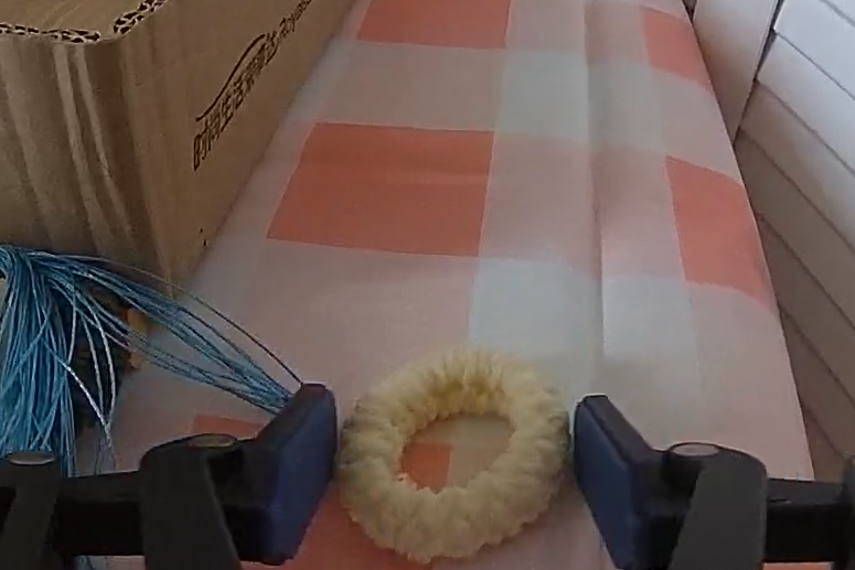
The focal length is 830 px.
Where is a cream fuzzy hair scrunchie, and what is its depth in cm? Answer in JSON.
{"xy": [426, 525], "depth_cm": 14.0}
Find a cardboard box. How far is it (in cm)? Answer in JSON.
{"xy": [15, 62], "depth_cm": 14.1}
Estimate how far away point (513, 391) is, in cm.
16.2
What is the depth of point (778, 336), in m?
0.201
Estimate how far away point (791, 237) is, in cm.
32.7
